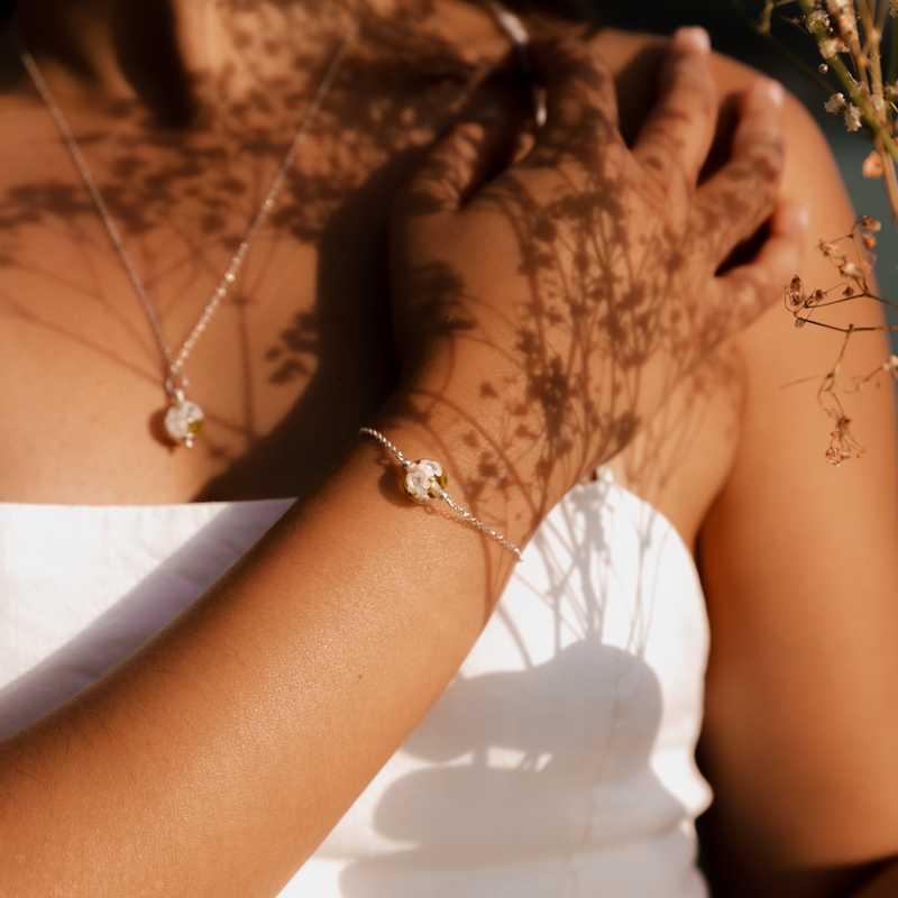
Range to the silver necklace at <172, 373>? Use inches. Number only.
22.4

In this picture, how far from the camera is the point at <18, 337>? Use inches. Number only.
22.1

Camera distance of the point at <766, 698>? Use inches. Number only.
23.8

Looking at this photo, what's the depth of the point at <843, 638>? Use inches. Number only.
23.3

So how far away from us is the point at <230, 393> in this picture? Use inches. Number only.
22.2

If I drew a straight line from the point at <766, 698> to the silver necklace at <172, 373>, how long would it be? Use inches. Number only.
9.4

